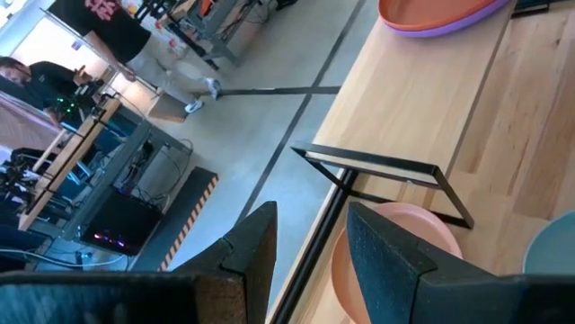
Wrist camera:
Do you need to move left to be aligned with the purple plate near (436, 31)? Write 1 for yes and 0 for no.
0
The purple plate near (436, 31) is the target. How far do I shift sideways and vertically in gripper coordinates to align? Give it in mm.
right by 180 millimetres, up by 89 millimetres
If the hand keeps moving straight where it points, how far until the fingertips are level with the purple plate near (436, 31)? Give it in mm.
317 millimetres
